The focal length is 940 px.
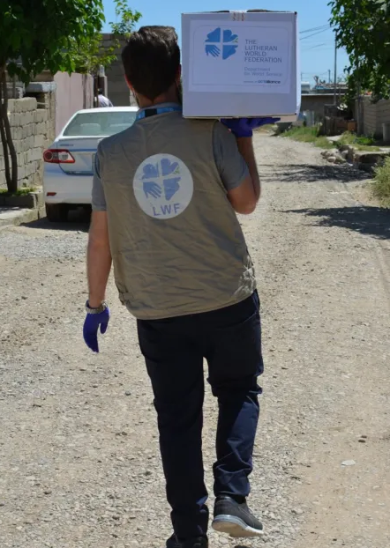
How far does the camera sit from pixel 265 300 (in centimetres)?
787

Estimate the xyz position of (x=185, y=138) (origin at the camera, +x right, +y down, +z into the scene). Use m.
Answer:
(-0.03, -0.45, 3.14)

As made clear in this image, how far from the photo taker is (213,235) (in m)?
3.22

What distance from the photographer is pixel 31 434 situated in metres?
4.72

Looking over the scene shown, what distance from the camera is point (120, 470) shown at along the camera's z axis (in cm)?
424

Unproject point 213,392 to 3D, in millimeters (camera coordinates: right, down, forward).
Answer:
(69, 429, 3400)

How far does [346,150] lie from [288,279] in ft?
75.4

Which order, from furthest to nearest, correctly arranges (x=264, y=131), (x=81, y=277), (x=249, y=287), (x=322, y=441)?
(x=264, y=131) → (x=81, y=277) → (x=322, y=441) → (x=249, y=287)

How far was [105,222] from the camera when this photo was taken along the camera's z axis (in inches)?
130

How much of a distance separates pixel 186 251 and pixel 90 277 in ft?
1.34

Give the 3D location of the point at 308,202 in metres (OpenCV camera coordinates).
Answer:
(1.89, -1.20, 15.66)

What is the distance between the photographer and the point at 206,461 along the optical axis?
14.2ft

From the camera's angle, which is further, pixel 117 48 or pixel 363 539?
pixel 117 48

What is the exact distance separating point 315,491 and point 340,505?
18 centimetres

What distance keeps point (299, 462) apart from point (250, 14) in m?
2.12

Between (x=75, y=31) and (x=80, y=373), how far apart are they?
8.48 metres

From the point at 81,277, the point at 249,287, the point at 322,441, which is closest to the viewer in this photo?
the point at 249,287

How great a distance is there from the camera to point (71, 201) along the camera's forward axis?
1194 centimetres

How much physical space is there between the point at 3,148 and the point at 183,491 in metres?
12.0

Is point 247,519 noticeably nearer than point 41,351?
Yes

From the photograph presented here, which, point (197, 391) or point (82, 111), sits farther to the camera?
point (82, 111)

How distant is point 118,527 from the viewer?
3.67 meters

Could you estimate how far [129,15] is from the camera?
27.7 m
